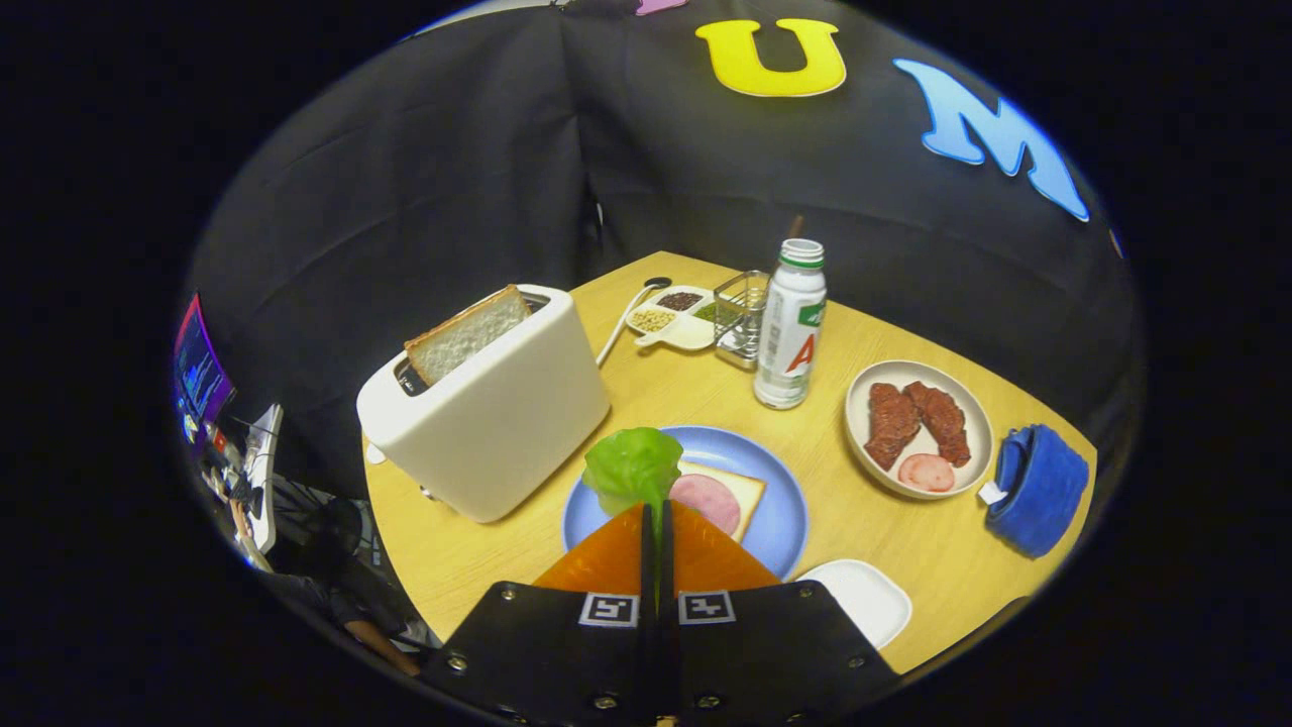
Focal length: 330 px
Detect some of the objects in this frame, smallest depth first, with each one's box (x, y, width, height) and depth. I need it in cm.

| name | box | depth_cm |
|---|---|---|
| bread slice | [405, 285, 125, 101] | 20.2 |
| white toaster | [356, 284, 254, 239] | 22.0 |
| blue plate | [562, 426, 247, 155] | 23.4 |
| pink ham slice | [669, 474, 72, 61] | 25.7 |
| bread slice | [677, 460, 89, 82] | 25.7 |
| white bottle | [754, 238, 73, 171] | 26.7 |
| brown fried chicken piece | [864, 383, 56, 89] | 29.4 |
| metal wire basket | [714, 271, 56, 99] | 38.6 |
| white divided tray | [627, 285, 87, 65] | 48.6 |

